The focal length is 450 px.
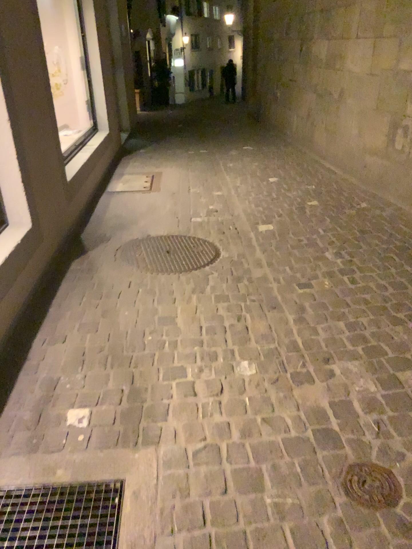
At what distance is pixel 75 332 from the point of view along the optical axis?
237 centimetres

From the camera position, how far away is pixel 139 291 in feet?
8.96

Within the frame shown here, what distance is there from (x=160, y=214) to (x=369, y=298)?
2.07 m

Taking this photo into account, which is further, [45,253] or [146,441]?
[45,253]

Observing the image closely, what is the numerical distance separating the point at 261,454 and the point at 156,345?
0.82 metres

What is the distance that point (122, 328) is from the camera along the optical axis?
2.39 m

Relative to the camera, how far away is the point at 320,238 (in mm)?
3365

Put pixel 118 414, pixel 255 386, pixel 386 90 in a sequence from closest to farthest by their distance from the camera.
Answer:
pixel 118 414 → pixel 255 386 → pixel 386 90

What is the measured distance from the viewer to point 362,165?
4.27 m

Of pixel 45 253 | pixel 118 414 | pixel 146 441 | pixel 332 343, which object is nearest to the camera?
pixel 146 441

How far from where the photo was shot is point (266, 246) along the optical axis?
3.29 meters

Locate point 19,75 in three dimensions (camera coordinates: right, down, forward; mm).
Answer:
(-1096, -1142, 2678)

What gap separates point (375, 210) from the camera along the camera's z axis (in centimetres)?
376

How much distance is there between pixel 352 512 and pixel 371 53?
3866 millimetres

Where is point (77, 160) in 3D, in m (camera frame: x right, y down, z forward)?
(-1.21, -1.02, 4.28)

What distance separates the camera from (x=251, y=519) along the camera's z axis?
141 cm

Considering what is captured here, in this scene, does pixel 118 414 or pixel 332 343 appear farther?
pixel 332 343

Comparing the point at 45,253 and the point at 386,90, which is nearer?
the point at 45,253

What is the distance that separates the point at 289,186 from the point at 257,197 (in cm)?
45

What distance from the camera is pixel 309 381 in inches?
77.4

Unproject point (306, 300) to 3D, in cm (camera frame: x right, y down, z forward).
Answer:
(58, 18, 257)

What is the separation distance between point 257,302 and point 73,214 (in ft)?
6.02

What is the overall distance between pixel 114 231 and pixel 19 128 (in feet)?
3.97
